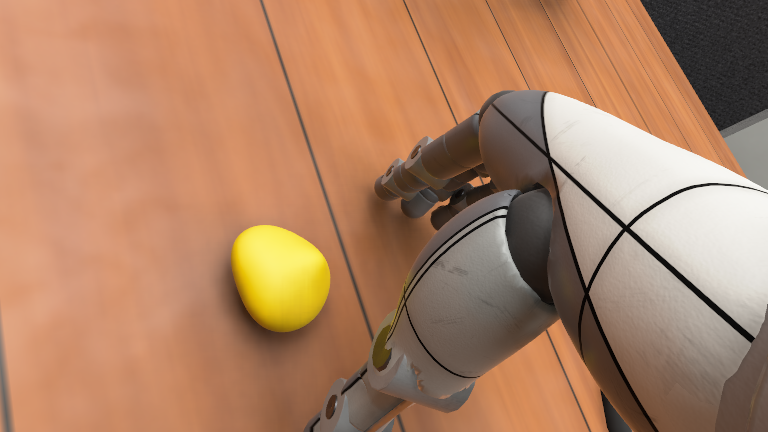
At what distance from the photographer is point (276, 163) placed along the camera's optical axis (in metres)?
0.209

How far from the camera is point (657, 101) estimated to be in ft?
2.099

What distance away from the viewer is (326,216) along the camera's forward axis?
21.3 centimetres

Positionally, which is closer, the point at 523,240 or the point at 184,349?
the point at 523,240

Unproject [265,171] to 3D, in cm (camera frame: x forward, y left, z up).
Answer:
(20.4, 5.7, 2.1)

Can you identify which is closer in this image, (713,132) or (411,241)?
(411,241)

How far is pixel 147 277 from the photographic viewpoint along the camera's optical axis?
0.515ft

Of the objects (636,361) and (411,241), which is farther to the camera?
(411,241)

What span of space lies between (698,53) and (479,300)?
47.02 inches

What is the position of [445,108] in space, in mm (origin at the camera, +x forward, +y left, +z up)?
(312, -45, 79)

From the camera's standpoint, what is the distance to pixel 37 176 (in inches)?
5.92

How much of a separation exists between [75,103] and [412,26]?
242 mm

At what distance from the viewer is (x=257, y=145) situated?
0.207m

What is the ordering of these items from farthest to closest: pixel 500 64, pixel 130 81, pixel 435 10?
pixel 500 64, pixel 435 10, pixel 130 81

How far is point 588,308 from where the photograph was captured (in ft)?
0.215

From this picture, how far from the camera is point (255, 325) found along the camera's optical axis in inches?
6.78

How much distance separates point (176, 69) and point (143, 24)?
0.085 ft

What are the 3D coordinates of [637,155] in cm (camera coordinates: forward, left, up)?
(7.4, -4.4, 1.1)

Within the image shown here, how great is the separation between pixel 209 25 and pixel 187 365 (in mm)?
168

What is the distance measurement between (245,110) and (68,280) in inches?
4.24

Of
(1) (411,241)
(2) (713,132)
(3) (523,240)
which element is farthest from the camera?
(2) (713,132)

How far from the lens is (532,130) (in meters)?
0.099

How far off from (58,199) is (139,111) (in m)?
0.050
